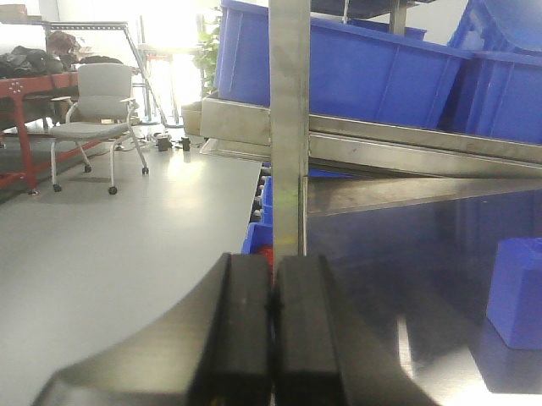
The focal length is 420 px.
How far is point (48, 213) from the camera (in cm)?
232.3
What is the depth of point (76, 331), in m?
1.385
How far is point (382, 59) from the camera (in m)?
0.786
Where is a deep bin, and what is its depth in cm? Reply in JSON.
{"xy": [483, 25], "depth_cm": 81.2}
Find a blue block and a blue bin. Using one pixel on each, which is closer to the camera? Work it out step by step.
Blue block: pixel (514, 304), depth: about 29.8 cm
Blue bin: pixel (500, 97), depth: about 76.8 cm
Comparison: 29.8 < 76.8
Answer: blue block
